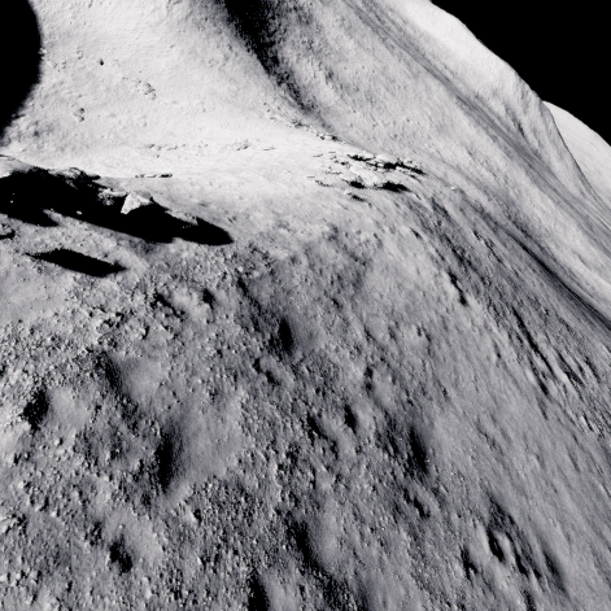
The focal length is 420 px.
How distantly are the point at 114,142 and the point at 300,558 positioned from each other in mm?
44448

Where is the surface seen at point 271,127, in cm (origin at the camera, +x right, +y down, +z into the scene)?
(-386, -2083, 4906)

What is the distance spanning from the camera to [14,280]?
7.73 m

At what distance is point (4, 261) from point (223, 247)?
16.8 feet

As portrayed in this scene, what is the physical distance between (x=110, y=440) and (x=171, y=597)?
2257mm

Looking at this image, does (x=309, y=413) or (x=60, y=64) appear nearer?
(x=309, y=413)

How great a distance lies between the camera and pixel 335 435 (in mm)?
8580

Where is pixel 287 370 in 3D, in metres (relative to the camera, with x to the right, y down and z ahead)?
(-0.38, 1.43, 9.10)

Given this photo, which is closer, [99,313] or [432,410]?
[99,313]

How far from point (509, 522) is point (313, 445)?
5.52m

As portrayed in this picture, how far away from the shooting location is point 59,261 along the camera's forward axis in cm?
857

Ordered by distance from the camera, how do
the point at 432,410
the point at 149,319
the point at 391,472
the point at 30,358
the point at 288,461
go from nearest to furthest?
1. the point at 30,358
2. the point at 288,461
3. the point at 149,319
4. the point at 391,472
5. the point at 432,410

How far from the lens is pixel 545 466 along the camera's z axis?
12249mm

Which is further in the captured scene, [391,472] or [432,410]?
[432,410]

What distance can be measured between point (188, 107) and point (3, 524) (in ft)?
180

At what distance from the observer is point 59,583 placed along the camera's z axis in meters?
4.82

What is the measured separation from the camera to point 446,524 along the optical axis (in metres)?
8.58

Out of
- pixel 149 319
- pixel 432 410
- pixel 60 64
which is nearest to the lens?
pixel 149 319

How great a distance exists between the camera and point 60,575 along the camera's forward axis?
487 cm

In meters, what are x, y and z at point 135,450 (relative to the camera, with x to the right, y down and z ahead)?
(-2.53, 2.18, 6.26)

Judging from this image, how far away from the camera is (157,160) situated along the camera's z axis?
123 ft

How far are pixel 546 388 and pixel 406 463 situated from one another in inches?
400

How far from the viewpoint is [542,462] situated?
1231 cm
